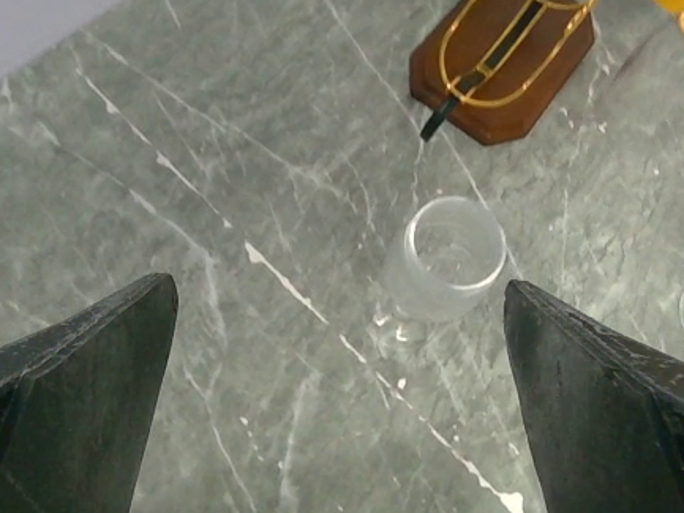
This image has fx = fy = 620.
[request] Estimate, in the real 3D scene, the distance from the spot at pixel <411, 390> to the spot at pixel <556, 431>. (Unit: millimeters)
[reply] about 404 millimeters
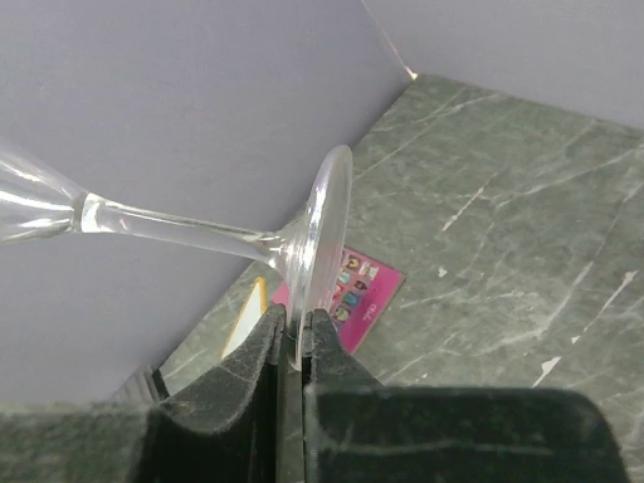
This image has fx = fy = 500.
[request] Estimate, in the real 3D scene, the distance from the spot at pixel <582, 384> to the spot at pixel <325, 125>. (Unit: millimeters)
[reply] about 586 millimeters
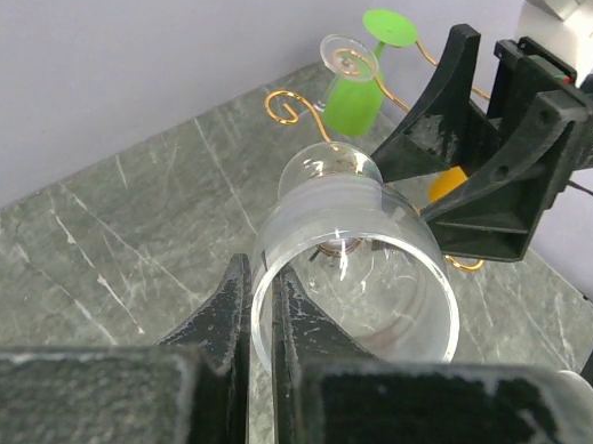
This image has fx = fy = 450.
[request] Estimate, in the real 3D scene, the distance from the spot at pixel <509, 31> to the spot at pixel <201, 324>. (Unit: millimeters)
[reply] about 776 millimeters
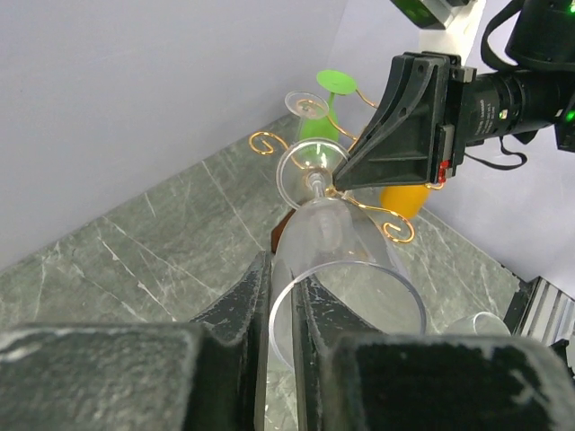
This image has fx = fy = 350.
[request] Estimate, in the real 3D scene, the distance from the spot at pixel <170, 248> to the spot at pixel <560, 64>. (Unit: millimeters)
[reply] about 598 millimeters
